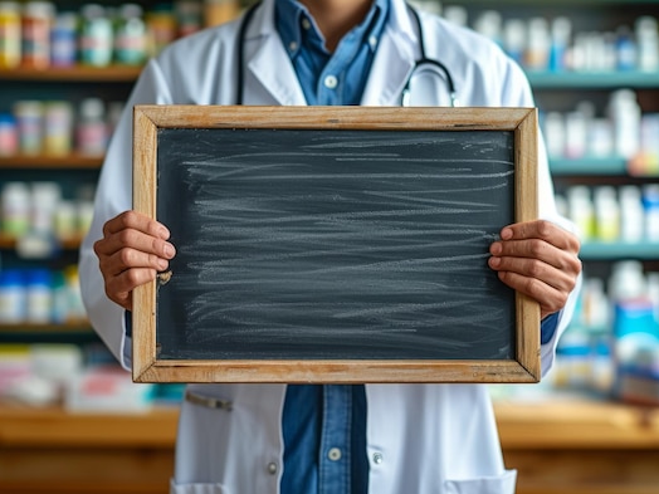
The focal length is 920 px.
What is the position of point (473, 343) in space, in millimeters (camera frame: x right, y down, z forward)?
(238, 160, 1518)

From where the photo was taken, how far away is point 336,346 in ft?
4.95

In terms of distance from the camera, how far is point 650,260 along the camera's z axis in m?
4.38

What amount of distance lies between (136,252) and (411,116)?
0.50m

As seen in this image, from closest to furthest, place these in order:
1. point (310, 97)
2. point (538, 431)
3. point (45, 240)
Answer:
point (310, 97)
point (538, 431)
point (45, 240)

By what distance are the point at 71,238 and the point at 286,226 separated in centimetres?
273

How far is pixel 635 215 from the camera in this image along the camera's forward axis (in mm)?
4041

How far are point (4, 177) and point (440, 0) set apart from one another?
2257 millimetres

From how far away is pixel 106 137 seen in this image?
4.12m

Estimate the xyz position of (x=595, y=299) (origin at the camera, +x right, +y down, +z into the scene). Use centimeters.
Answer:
(118, 23, 408)

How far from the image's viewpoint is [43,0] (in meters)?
4.36

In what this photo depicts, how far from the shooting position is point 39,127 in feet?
13.5

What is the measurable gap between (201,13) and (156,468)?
1.96 metres

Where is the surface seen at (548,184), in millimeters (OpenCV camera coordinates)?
(423, -121, 1767)

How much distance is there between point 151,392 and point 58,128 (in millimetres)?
1246

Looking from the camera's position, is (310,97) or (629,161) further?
(629,161)

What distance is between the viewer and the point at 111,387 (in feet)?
11.8

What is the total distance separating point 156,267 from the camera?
1469 mm

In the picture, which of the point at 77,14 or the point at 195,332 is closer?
the point at 195,332

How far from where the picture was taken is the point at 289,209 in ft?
5.06

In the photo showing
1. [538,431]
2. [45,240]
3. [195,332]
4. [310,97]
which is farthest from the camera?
[45,240]

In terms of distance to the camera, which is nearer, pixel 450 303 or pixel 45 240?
pixel 450 303

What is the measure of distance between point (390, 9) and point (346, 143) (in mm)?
448
